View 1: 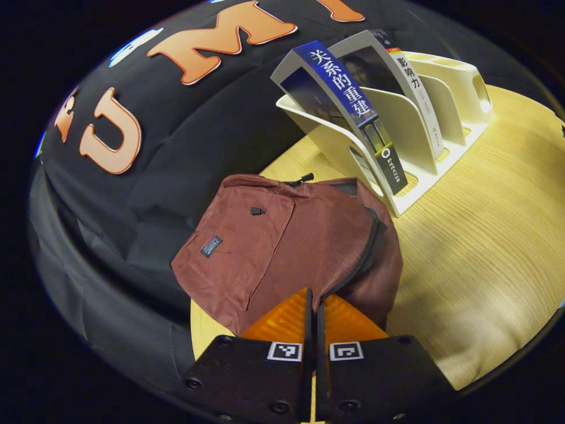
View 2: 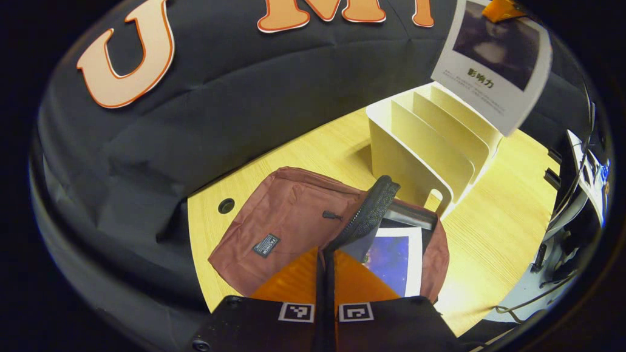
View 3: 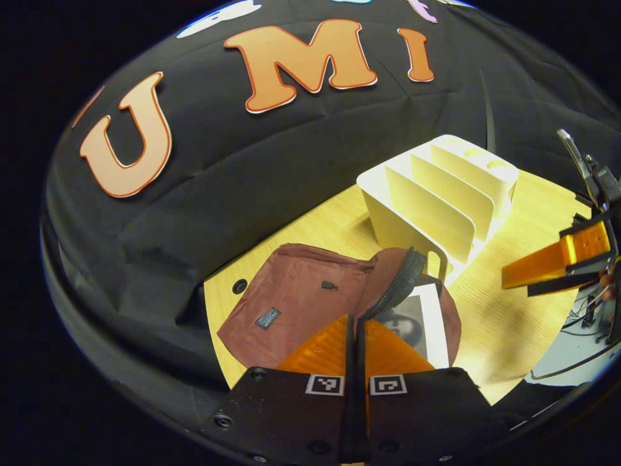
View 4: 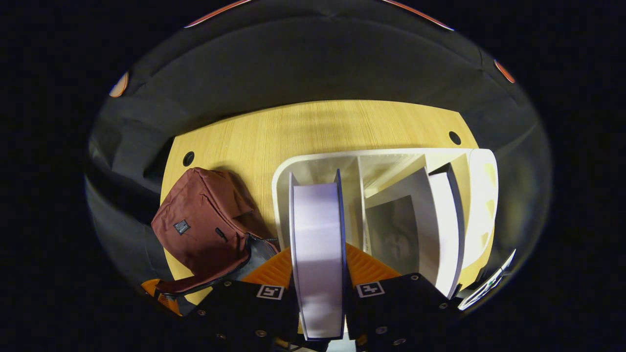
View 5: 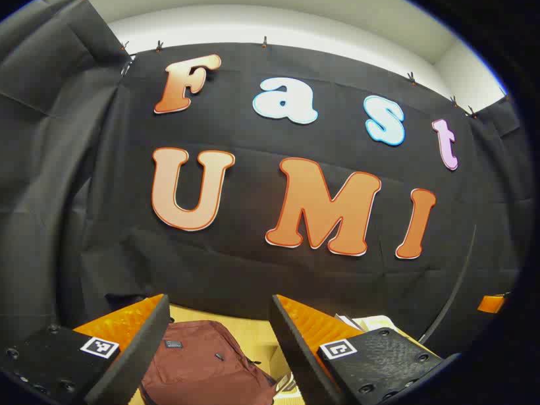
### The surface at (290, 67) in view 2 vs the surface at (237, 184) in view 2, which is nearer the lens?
the surface at (290, 67) in view 2

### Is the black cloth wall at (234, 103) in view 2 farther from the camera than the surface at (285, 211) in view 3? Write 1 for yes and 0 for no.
0

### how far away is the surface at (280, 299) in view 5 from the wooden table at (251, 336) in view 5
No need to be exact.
67 cm

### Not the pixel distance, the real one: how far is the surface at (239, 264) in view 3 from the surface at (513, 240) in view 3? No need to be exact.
76 cm

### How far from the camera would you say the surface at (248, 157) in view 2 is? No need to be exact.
56 cm

